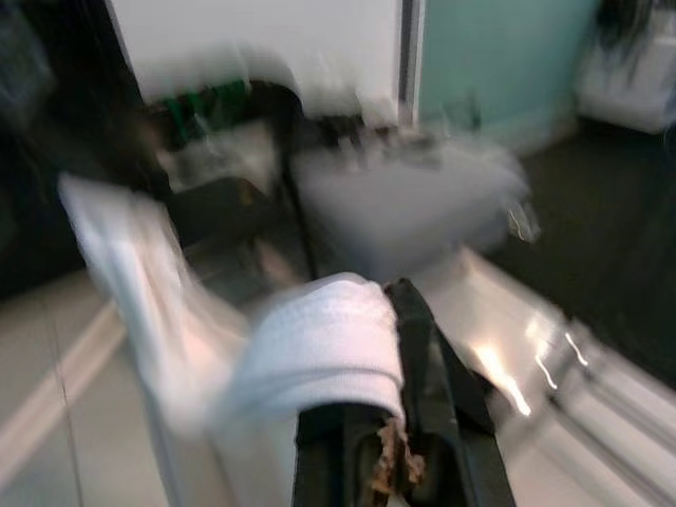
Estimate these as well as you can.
Q: Please report the distance between the lens and the surface at [446, 345]. Answer in a sentence.
A: Along the camera's viewing axis, the surface at [446, 345] is 7.0cm out.
Q: Please report the distance between the lens and the surface at [378, 361]. Answer in a sentence.
A: Along the camera's viewing axis, the surface at [378, 361] is 6.4cm out.
Q: Please report the distance between the lens and the surface at [426, 351]. Answer in a sentence.
A: Along the camera's viewing axis, the surface at [426, 351] is 6.7cm out.
Q: Please report the distance between the lens and the surface at [55, 474]. Answer in a sentence.
A: Along the camera's viewing axis, the surface at [55, 474] is 90.7cm out.
